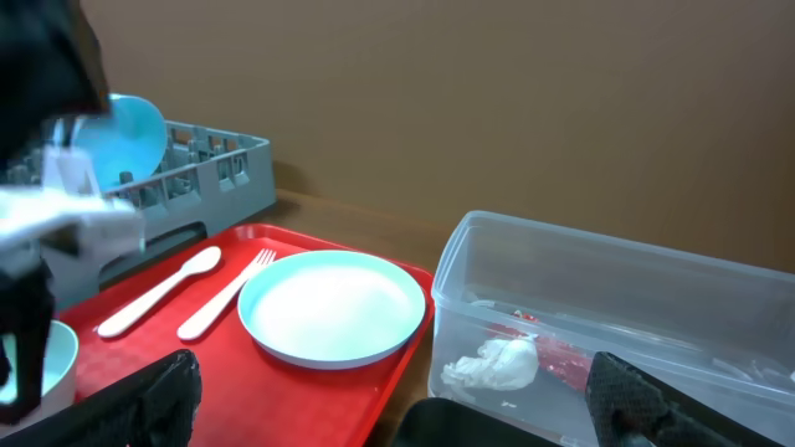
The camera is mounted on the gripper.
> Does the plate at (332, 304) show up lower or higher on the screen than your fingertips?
The plate at (332, 304) is higher in the frame.
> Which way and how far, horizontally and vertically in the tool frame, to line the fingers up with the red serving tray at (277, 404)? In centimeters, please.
The gripper should go 8.9 centimeters to the left and 18.0 centimeters down.
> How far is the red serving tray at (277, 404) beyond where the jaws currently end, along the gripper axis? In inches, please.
Something like 5.8 inches.
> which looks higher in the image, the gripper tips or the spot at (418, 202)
The spot at (418, 202) is higher in the image.
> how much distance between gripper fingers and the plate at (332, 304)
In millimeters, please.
333 millimeters from the fingertips.
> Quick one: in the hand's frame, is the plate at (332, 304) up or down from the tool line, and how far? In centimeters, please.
The gripper's vertical error to the plate at (332, 304), expressed in its own frame, is 18.1 centimeters down.
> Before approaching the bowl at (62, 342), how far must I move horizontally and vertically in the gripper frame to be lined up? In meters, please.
The in-plane displacement from the gripper axis to the bowl at (62, 342) amounts to 0.240 meters to the left and 0.127 meters down.
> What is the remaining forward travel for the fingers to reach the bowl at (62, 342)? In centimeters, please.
15.2 centimeters from the fingertips.
